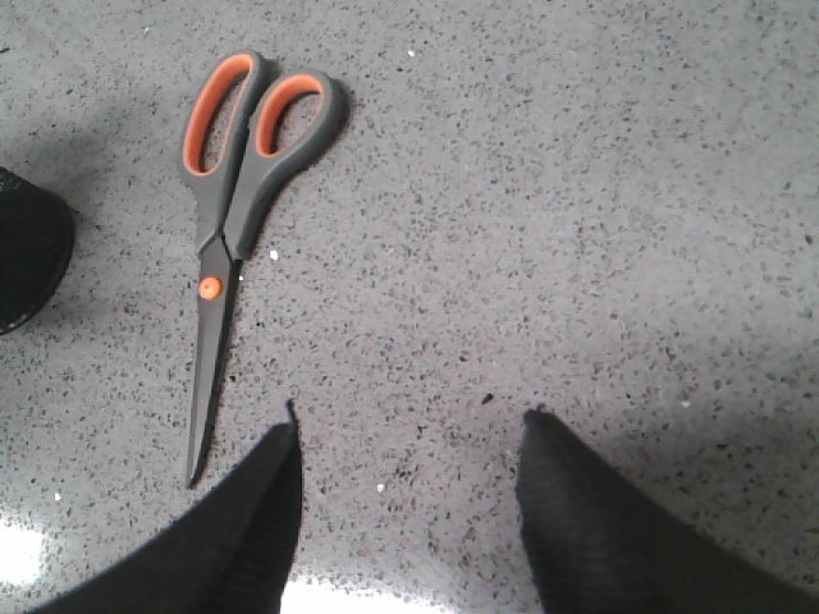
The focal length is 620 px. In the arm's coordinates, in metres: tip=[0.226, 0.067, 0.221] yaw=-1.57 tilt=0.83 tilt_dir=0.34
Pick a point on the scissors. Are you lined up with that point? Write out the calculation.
Scissors: pixel (237, 191)
Spot straight below the gripper: (524, 505)
Gap right in the picture ≈ -0.110 m
Gap up in the picture ≈ 0.136 m
Picture right, in the arm's axes = (cos(yaw), sin(yaw)) = (cos(-1.57), sin(-1.57)) = (0.001, -1.000)
Picture up, in the arm's axes = (-sin(yaw), cos(yaw)) = (1.000, 0.001)
Move = gap right × picture right + gap up × picture up = -0.110 × (0.001, -1.000) + 0.136 × (1.000, 0.001) = (0.136, 0.110) m
Goal = tip + move = (0.226, 0.067) + (0.136, 0.110) = (0.362, 0.177) m
Distance to move = √(0.136² + 0.110²) = 0.175 m
Lined up (within 0.02 m)? 0.175 ≥ 0.02, so no
